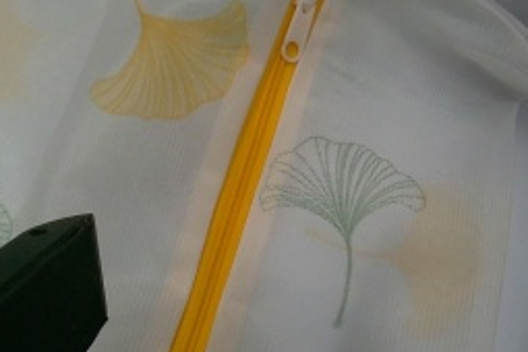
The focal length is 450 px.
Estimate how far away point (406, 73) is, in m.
0.187
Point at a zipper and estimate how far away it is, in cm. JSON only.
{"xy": [216, 261], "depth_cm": 15.0}
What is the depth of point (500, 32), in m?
0.199
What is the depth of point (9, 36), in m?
0.172
